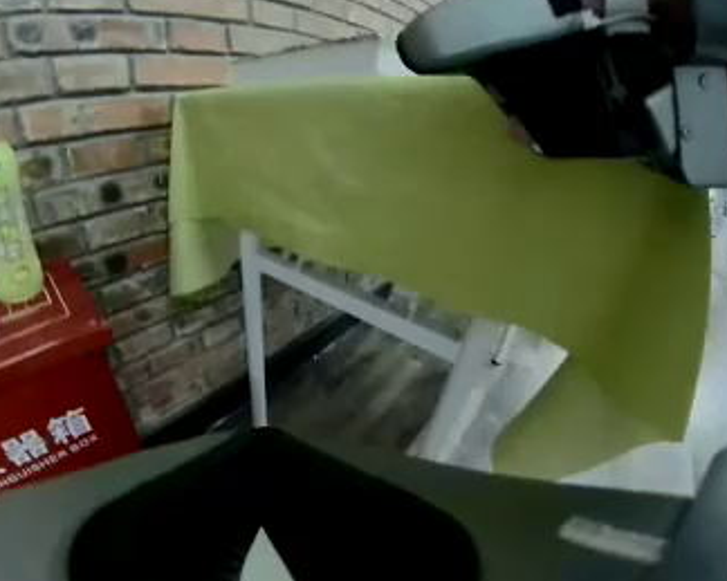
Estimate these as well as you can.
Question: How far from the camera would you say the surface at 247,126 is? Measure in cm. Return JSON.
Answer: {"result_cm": 36.0}

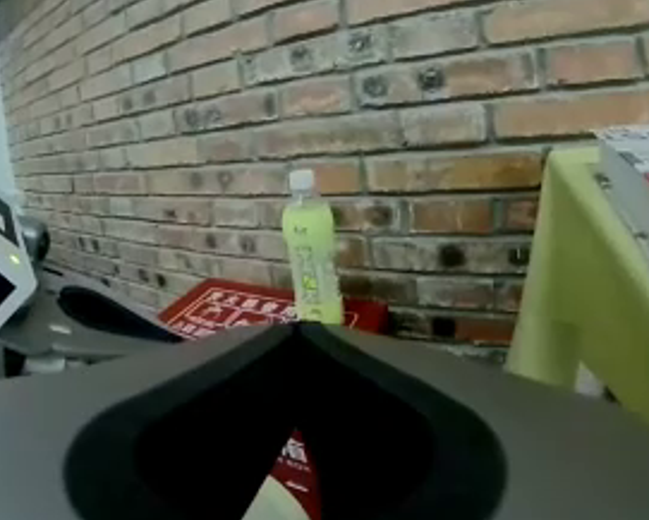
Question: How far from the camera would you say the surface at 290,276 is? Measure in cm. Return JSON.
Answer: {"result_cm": 63.1}

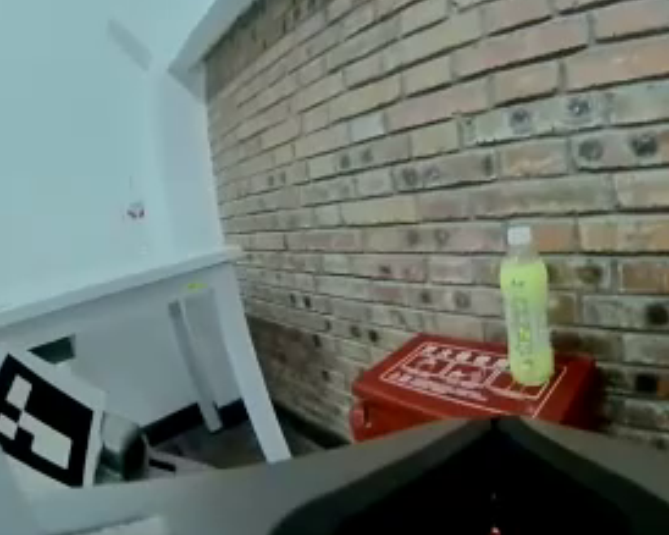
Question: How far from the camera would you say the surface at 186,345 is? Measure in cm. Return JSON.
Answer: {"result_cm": 161.0}

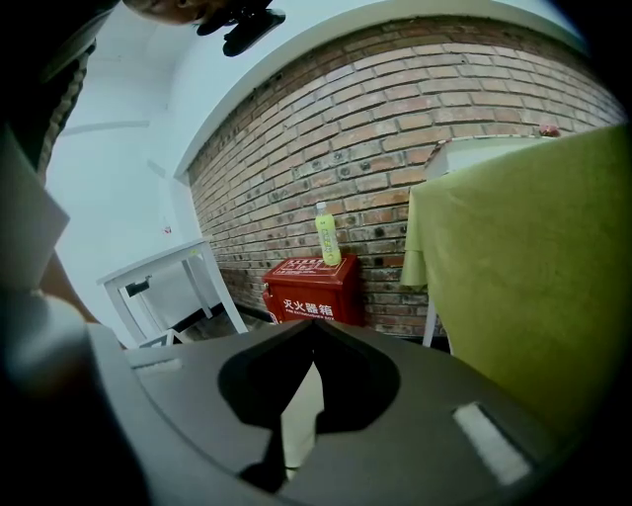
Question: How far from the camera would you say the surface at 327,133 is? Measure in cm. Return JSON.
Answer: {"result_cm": 48.0}

